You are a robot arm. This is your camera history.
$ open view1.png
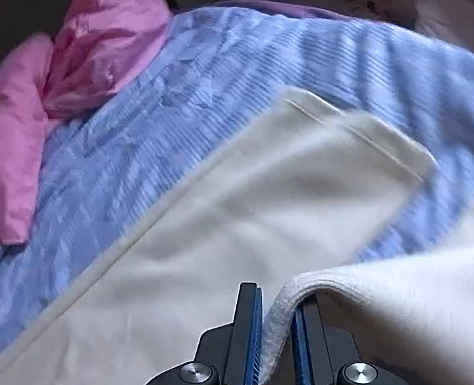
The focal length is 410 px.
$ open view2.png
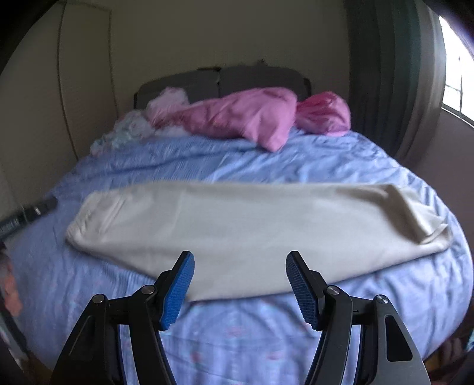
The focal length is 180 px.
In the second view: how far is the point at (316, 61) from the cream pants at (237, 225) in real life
2.217m
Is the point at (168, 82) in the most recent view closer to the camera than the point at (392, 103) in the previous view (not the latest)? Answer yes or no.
No
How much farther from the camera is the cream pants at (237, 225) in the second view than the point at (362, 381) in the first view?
0.258m
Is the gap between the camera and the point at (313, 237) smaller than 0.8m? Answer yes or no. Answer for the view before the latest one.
Yes
